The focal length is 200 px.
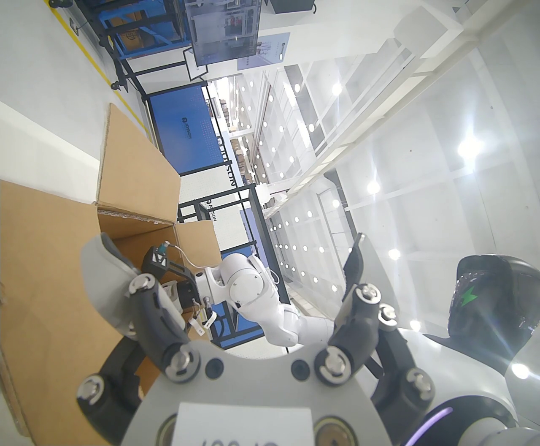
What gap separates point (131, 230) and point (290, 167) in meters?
6.09

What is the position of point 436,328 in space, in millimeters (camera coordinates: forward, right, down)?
(3926, 3692, 2098)

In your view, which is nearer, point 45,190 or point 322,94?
point 45,190

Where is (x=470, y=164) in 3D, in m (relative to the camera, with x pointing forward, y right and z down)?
(3.290, 3.745, -1.088)

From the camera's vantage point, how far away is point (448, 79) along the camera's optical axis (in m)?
3.40

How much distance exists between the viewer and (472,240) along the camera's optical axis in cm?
341.4

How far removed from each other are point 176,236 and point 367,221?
5475 mm

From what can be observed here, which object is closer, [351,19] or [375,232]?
[351,19]

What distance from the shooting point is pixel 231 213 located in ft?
10.82

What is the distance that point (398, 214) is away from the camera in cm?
442.9

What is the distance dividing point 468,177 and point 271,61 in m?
4.02

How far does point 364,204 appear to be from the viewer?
5103 millimetres

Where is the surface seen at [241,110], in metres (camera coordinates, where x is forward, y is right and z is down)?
(5.366, -0.433, -3.126)

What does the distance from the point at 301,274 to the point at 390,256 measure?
303.1 centimetres

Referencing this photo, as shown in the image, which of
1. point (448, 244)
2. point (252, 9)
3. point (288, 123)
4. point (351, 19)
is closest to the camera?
point (252, 9)

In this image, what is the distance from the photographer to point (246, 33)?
2.31 metres

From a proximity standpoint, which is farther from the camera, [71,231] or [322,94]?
[322,94]

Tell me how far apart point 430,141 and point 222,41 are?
13.555ft

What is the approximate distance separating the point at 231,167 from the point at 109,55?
81.41 inches

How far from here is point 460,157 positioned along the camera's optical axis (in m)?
3.38

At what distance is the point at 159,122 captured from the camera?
3.33m

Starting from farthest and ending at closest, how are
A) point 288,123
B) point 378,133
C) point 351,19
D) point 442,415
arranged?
1. point 288,123
2. point 378,133
3. point 351,19
4. point 442,415

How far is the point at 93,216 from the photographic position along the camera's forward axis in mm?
196
